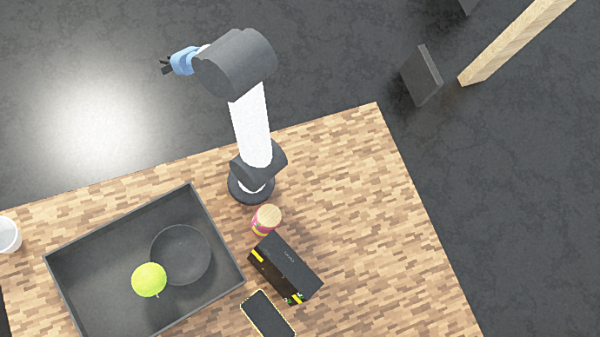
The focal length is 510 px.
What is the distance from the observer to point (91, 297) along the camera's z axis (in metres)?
1.252

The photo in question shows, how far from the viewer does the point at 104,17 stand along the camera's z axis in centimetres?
253.4

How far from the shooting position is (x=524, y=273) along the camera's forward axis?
2561 millimetres

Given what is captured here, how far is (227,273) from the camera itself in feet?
4.398

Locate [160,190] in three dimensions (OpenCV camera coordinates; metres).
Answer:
(-0.380, 0.060, 1.375)

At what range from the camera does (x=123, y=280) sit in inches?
50.37

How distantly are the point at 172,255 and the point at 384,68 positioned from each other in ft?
5.977

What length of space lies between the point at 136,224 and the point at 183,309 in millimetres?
254

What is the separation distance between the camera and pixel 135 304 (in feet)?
4.161

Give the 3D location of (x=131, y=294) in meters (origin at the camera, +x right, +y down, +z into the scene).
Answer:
(-0.425, 0.318, 1.274)

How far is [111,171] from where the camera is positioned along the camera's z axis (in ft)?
7.538

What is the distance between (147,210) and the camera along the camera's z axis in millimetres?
1333

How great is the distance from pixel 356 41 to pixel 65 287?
6.684ft

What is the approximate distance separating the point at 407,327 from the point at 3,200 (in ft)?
5.831

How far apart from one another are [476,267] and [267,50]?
1933mm

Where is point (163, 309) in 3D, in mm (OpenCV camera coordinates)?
(-346, 357, 1278)

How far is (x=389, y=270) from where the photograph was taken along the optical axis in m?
1.438
